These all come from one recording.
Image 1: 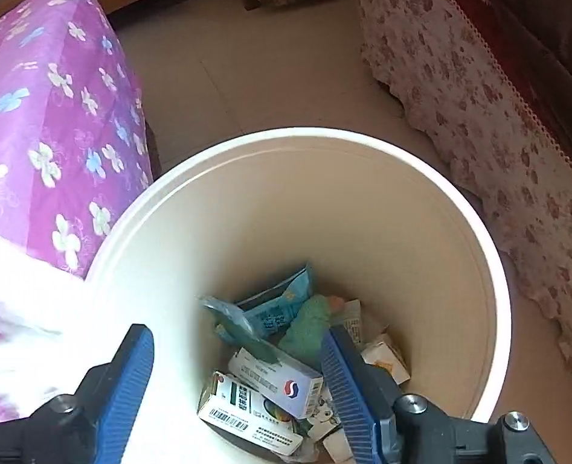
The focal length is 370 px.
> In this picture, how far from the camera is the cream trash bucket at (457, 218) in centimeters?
21.5 centimetres.
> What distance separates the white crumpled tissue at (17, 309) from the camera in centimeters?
14.5 centimetres.
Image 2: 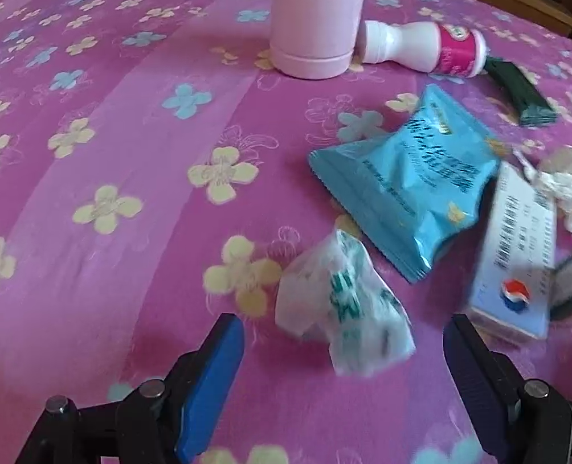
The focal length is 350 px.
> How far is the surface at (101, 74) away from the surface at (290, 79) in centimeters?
17.6 centimetres.
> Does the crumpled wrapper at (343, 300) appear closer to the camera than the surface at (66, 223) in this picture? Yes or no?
Yes.
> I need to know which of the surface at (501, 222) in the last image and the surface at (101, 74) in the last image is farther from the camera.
The surface at (101, 74) in the last image.
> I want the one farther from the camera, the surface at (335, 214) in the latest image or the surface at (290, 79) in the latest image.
The surface at (290, 79) in the latest image.
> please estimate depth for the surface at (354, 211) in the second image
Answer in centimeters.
18.0 centimetres.
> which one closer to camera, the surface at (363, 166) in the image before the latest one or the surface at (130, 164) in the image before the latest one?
The surface at (363, 166) in the image before the latest one.
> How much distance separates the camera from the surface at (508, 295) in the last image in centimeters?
14.1 centimetres.
